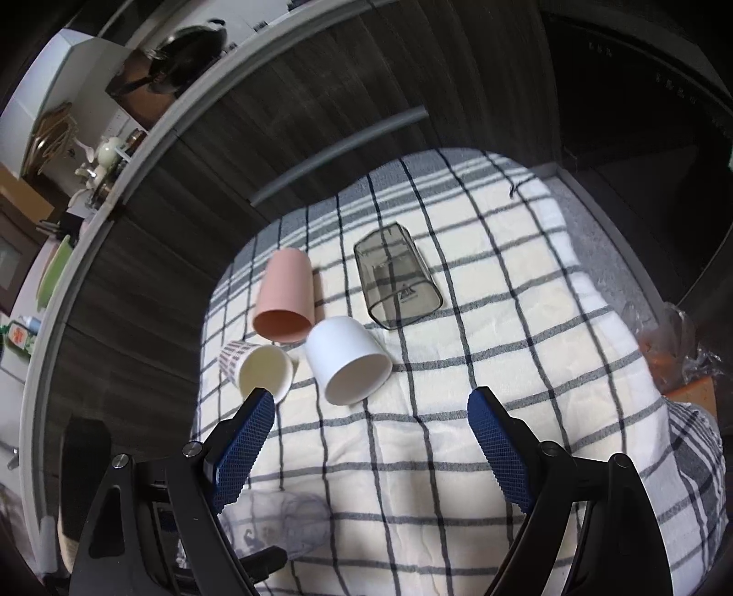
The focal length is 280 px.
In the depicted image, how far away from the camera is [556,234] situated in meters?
0.246

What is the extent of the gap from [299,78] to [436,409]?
0.724 metres

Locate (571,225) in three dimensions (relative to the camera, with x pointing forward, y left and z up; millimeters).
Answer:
(707, -645, 290)

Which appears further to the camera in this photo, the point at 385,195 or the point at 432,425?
the point at 385,195

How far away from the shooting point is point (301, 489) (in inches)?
9.87

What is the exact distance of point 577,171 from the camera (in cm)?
61.9

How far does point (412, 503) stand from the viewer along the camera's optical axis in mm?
203

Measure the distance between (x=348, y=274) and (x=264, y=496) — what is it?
294mm

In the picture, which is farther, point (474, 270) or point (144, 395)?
point (144, 395)

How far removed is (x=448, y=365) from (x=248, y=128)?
0.729 metres

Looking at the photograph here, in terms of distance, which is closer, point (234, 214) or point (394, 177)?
point (394, 177)

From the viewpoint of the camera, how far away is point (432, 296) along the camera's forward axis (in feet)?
0.935

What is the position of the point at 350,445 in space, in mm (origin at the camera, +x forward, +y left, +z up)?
(253, 20, -126)

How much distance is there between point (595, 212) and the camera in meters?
0.624

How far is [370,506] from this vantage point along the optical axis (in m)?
0.216

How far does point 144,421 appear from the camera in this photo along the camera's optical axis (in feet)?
1.862

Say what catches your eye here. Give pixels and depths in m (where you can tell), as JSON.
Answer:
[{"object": "white cup", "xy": [346, 360], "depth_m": 0.223}, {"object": "dark wood panel", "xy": [183, 229], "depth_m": 0.788}, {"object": "patterned paper cup", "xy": [259, 367], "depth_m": 0.290}, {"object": "crinkled plastic bag", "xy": [674, 339]}, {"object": "smoky square cup", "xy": [396, 282], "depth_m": 0.274}, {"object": "pink cup", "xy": [284, 298], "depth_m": 0.296}]

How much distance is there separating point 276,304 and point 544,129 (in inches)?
35.96
